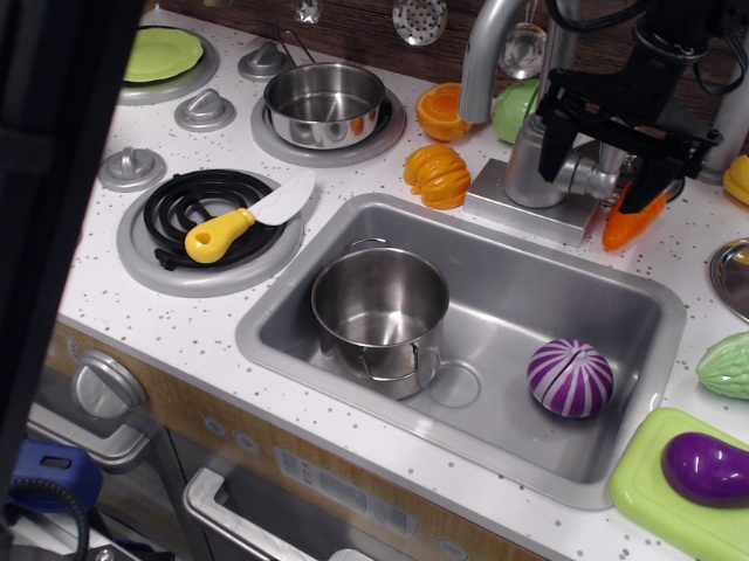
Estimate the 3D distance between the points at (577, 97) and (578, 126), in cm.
1.8
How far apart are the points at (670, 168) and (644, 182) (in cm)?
1.8
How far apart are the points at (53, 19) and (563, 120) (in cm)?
34.0
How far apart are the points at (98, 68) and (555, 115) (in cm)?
32.9
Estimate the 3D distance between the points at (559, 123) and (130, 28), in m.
0.326
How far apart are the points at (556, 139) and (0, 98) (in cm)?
35.0
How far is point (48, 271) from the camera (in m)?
0.155
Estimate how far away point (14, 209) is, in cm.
14.2
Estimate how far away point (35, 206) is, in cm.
14.5
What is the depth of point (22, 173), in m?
0.139
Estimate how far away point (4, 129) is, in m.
0.134
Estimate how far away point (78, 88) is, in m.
0.138
